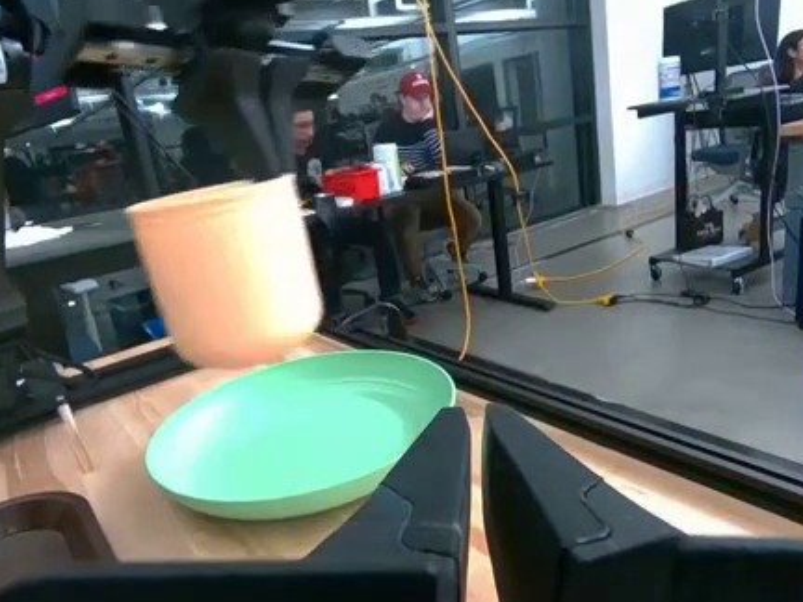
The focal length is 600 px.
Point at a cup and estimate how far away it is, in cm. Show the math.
Pixel: (222, 238)
Edge pixels: (209, 188), (251, 365)
Size in pixels = sqrt((251 - 209)^2 + (365 - 188)^2) = 182 px
True size ≈ 9.3 cm
Distance = focal length * true size / size in pixels = 600 * 9.3 / 182 = 30.7 cm
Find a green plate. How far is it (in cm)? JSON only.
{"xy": [283, 444], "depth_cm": 53.1}
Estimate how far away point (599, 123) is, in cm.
485.0
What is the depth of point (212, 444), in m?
0.53
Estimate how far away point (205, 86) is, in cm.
32.2
